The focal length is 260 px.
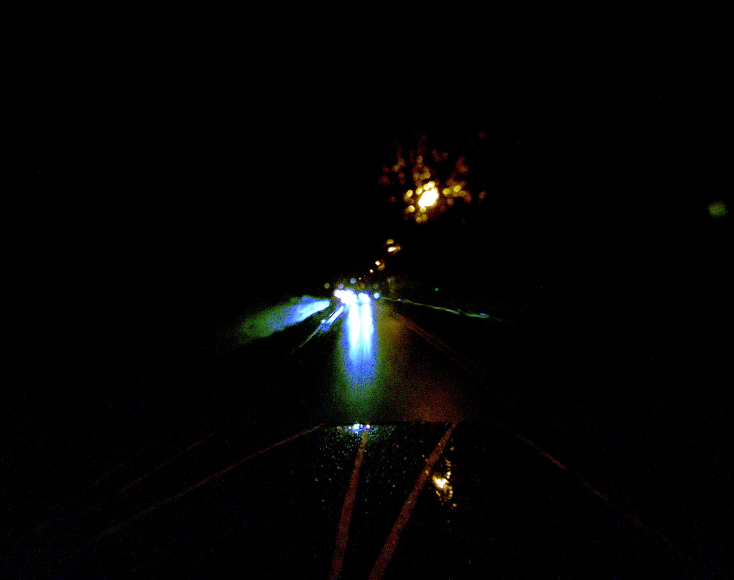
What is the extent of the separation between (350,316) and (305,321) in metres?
4.20

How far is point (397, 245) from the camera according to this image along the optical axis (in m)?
19.8

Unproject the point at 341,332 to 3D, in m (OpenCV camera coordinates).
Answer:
(-1.10, 1.60, 10.38)

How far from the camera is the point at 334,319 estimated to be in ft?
51.4

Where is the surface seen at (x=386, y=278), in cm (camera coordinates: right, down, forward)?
(480, -373, 6717)

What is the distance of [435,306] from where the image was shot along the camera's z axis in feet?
67.7

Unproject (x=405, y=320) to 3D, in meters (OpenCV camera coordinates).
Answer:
(1.93, 1.41, 13.41)

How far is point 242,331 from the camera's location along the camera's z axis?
6578 mm

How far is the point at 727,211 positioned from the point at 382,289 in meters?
69.8

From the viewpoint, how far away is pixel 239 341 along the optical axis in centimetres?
626

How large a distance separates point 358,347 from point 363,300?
23216 mm

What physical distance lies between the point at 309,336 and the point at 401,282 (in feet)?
112

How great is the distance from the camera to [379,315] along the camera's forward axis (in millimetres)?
16145

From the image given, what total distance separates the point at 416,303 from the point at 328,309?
9.75 metres

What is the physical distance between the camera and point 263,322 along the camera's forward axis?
26.1 feet

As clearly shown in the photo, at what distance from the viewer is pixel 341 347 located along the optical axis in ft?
25.5

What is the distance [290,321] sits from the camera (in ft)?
35.1
